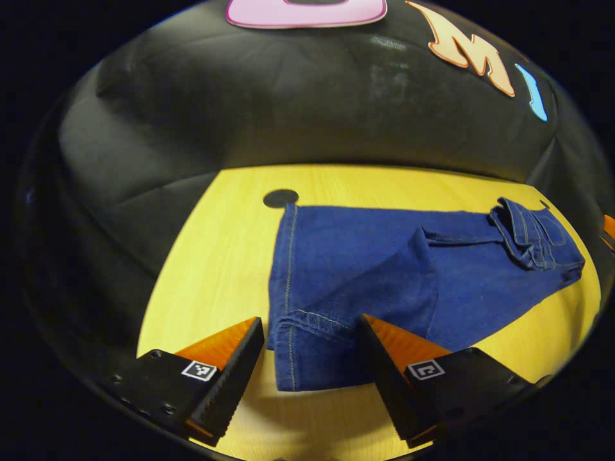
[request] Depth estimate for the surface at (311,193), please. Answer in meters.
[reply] 0.321
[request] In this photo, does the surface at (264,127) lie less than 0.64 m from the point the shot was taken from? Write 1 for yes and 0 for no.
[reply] 1
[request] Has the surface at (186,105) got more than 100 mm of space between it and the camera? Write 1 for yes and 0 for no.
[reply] 1
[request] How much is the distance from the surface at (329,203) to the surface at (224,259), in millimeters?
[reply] 173
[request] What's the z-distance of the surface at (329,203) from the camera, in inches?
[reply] 11.8
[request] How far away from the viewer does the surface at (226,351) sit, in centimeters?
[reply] 8.7
